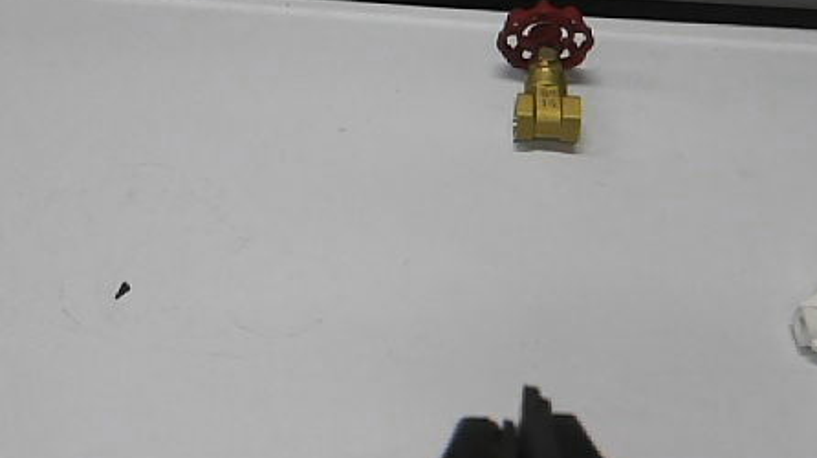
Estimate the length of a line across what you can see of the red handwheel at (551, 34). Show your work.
Physical size ≈ 5.0 cm
Edge pixels: (499, 34), (592, 34)
Apparent size = 592 − 499 = 93 px
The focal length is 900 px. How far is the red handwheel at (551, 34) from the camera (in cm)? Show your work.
Depth = focal length × physical size / apparent size = 900 × 5.0 / 93 = 48.4 cm
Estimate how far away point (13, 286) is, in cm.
38.3
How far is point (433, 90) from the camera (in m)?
0.490
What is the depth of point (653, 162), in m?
0.469
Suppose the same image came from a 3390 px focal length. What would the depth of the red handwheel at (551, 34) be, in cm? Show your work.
Depth = focal length × physical size / apparent size = 3390 × 5.0 / 93 = 182.3 cm
